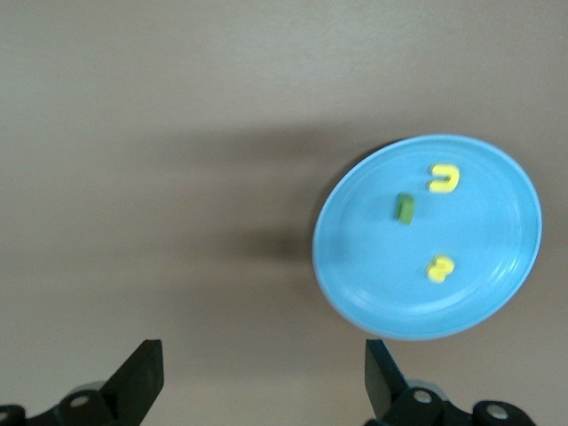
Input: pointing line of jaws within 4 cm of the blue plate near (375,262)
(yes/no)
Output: no
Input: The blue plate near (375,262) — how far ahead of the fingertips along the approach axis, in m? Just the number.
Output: 0.168
